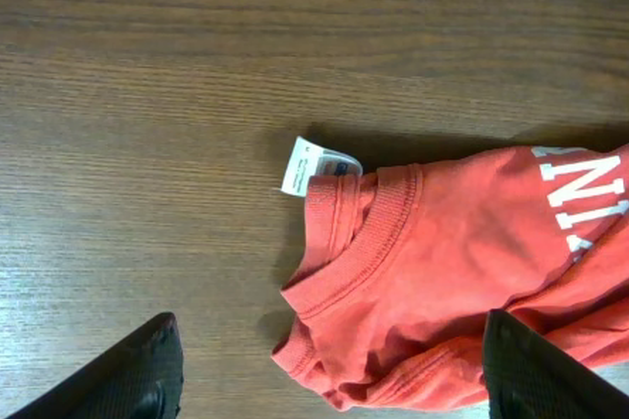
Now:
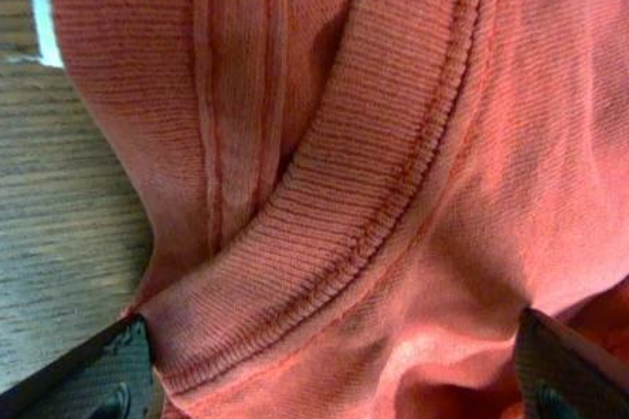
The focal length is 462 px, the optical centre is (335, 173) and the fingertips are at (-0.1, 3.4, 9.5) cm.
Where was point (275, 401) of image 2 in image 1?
[341, 320]
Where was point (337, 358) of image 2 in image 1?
[364, 304]
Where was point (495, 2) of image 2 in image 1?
[418, 198]
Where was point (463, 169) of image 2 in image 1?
[405, 245]
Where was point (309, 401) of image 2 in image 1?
[353, 320]
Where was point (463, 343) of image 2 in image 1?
[416, 316]
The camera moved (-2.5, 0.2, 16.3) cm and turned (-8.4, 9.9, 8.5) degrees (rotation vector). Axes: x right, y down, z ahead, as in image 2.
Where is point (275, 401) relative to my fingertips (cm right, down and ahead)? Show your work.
Match in image 1: (341, 320)
Lens distortion: small
Corrected for the turn = (341, 320) rotated by (8.4, -9.9, -8.5) degrees = (278, 253)
Disparity in y = 253 - 401 = -148 px
Pixels from centre = 253 - 173 = 80 px
Depth = (focal length * move down - pixels from centre * move ahead) / disparity = (462 * 0.2 - 80 * 16.3) / (-148) = (92.4 - 1304) / (-148) = -1211.6 / (-148) = 8.2 cm
Right of the camera = (x - centre x) * depth / focal length = (275 - 335) * 8.2 / 462 = -1.1 cm
Down from the camera = (y - centre y) * depth / focal length = (401 - 173) * 8.2 / 462 = 4.0 cm
Offset = (right, down, depth) - fingertips = (-1.1, 4.0, 8.2) - (-0.1, 3.4, 9.5) = (-1.0, 0.6, -1.3) cm
Is that point where the fingertips would close? yes
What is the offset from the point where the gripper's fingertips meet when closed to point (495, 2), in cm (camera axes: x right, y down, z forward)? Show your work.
Match in image 1: (418, 198)
Lens distortion: small
Corrected for the turn = (418, 198) rotated by (8.4, -9.9, -8.5) degrees = (335, 124)
Disparity in x = 335 - 495 = -160 px
Pixels from centre = 335 - 335 = 0 px
Depth = (focal length * move right - pixels from centre * move ahead) / disparity = (462 * (-2.5) - 0 * 16.3) / (-160) = (-1155 - 0) / (-160) = -1155 / (-160) = 7.2 cm
Right of the camera = (x - centre x) * depth / focal length = (495 - 335) * 7.2 / 462 = 2.5 cm
Down from the camera = (y - centre y) * depth / focal length = (2 - 173) * 7.2 / 462 = -2.7 cm
Offset = (right, down, depth) - fingertips = (2.5, -2.7, 7.2) - (-0.1, 3.4, 9.5) = (2.6, -6.1, -2.3) cm
Is that point where the fingertips would close? no
